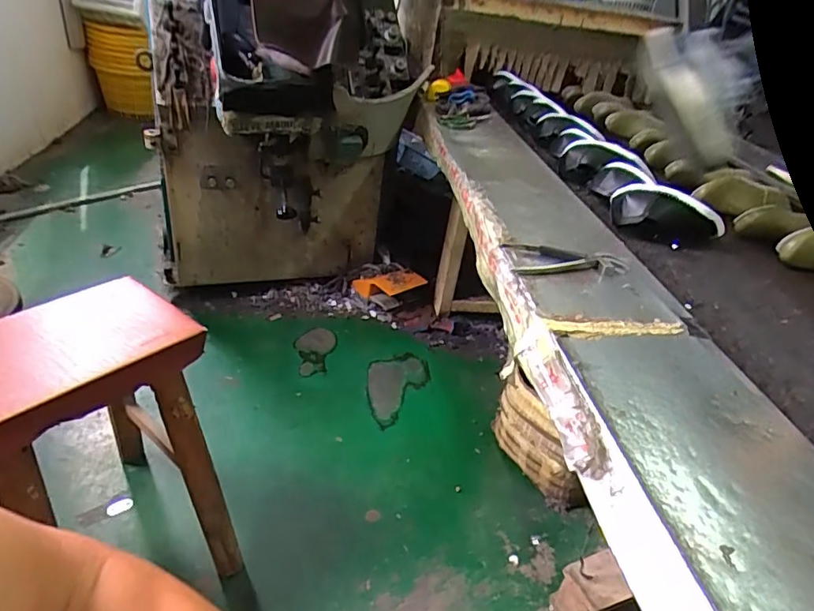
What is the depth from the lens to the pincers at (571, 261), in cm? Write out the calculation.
Edge pixels: (518, 258), (627, 269)
Actual size across the view ≈ 17.1 cm
Size in the image = √((627 - 518)² + (269 - 258)²) = 110 px
Focal length ≈ 530 px
Depth = focal length · actual size / size in the image = 530 · 17.1 / 110 = 82.4 cm
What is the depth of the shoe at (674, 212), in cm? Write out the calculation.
Edge pixels: (609, 201), (726, 227)
Actual size across the view ≈ 23.9 cm
Size in the image = √((726 - 609)² + (227 - 201)²) = 120 px
Depth = focal length · actual size / size in the image = 530 · 23.9 / 120 = 105.6 cm
